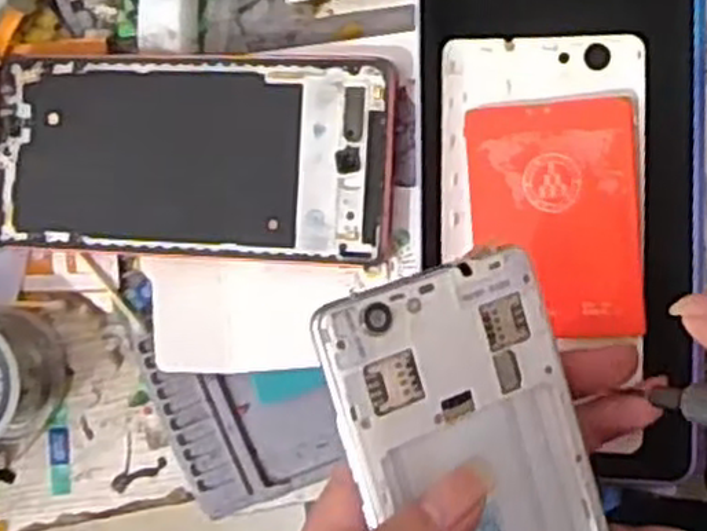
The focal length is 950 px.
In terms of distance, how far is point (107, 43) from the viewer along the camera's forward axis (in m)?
0.394

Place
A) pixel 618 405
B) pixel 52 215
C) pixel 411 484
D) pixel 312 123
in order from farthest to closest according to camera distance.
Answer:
pixel 52 215, pixel 312 123, pixel 618 405, pixel 411 484

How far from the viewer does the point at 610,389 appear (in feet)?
0.965

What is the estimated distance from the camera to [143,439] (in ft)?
1.321

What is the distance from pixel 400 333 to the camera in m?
0.262

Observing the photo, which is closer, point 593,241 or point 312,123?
point 593,241

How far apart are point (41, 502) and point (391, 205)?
0.646 ft

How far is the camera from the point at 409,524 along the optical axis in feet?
0.808

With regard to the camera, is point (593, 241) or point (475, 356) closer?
point (475, 356)

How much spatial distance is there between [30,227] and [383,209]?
143mm

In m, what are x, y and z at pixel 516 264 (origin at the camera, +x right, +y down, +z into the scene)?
(0.049, 0.000, 0.278)

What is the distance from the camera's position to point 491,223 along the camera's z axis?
321 mm

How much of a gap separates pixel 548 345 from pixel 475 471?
48 mm

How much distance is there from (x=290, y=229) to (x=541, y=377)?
0.119 metres

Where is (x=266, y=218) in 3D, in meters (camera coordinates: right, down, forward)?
(-0.030, -0.018, 0.358)

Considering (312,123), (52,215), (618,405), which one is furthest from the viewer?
(52,215)

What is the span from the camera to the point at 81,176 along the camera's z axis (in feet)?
1.286

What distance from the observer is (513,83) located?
1.055ft

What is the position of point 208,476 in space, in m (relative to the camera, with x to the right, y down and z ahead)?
(-0.054, 0.082, 0.389)

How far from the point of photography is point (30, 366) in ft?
1.336

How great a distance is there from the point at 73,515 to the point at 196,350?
9.1 cm
